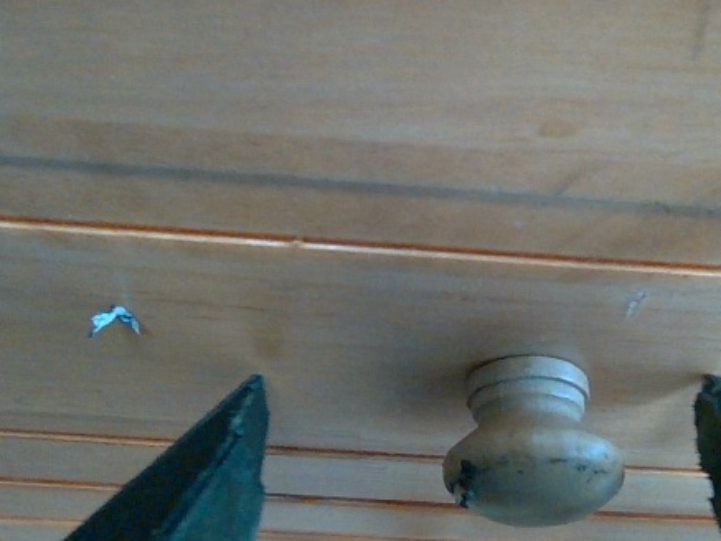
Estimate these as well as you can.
How far away does the spot at pixel <566, 434> sit from the point where this was shot? In millimetres, please. Tell me briefly.

Somewhere near 83 millimeters.

what is distance of the drawer near <319, 337> to the camera
In millimetres, please. Answer in a sentence.

That's 92 millimeters.

Depth to the spot at pixel <578, 225>, please. In millimetres, please. Answer in a sentence.

It's 70 millimeters away.

Looking at this photo, what's the depth of the spot at pixel <573, 489>? In millimetres, please. Tell me briefly.

Roughly 84 millimeters from the viewpoint.

The spot at pixel <160, 381> — depth? In millimetres, please. Answer in a sentence.

The spot at pixel <160, 381> sits about 107 millimeters away.

